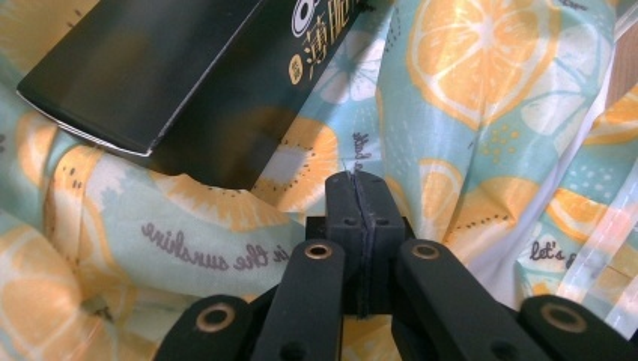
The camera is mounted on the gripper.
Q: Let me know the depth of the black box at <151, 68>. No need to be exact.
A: 0.08 meters
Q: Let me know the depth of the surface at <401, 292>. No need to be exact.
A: 0.08 meters
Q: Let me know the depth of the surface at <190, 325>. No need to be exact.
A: 0.05 meters
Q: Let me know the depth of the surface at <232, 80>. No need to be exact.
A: 0.09 meters
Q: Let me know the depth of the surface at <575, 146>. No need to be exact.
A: 0.11 meters
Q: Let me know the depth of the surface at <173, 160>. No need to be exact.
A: 0.08 meters
